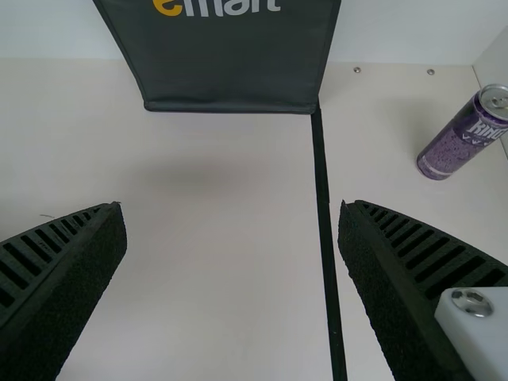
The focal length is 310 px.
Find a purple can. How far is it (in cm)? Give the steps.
Position in the image: (480, 122)
Edge pixels: (453, 118), (483, 148)
Span in the image = sqrt((483 - 453)^2 + (148 - 118)^2) = 42 px
Physical span ≈ 5.3 cm
Distance = focal length * physical span / span in the image = 310 * 5.3 / 42 = 39.1 cm
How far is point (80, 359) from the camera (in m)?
0.378
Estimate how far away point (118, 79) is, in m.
0.571
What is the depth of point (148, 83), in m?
0.492
